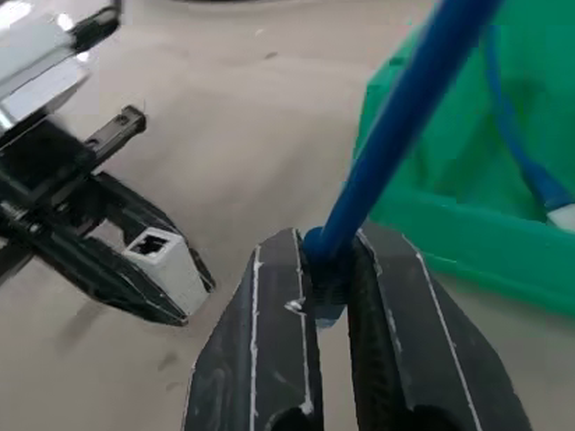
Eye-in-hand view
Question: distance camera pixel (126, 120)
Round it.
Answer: 0.27 meters

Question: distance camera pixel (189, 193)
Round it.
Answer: 0.32 meters

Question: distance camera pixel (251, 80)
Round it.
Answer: 0.40 meters

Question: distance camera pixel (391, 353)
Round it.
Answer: 0.07 meters

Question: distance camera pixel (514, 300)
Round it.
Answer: 0.21 meters

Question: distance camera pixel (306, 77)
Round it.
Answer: 0.39 meters

